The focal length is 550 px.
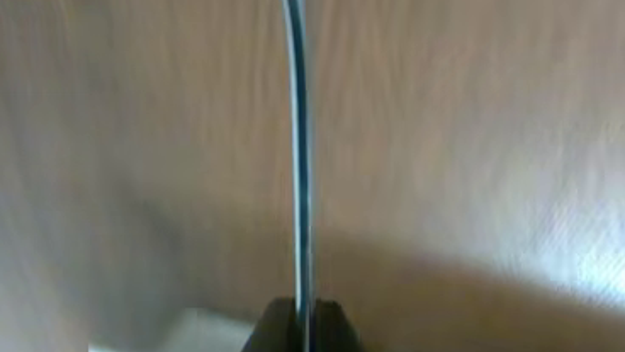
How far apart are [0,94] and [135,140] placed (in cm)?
6.2

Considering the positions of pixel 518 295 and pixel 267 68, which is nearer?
pixel 267 68

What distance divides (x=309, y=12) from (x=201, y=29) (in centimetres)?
4.0

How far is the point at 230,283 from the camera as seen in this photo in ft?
0.933

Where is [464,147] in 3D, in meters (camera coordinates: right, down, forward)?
(0.054, -0.010, 0.196)

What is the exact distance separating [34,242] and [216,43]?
0.183 metres

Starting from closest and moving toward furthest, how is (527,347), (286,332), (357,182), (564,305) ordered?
(286,332) < (357,182) < (564,305) < (527,347)

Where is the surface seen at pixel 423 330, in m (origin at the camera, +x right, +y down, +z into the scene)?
(0.053, 0.074, 0.274)

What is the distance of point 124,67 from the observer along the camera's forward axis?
0.206 metres

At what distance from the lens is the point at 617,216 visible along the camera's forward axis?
7.97 inches

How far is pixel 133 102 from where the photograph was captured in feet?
0.712

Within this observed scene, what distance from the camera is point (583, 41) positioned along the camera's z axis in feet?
0.527

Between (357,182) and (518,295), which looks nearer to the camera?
(357,182)

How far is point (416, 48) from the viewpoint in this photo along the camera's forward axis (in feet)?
0.571

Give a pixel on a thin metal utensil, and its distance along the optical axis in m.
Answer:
(292, 58), 0.180 m

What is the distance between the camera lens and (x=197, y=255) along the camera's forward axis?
0.275m

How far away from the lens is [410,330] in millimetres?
277
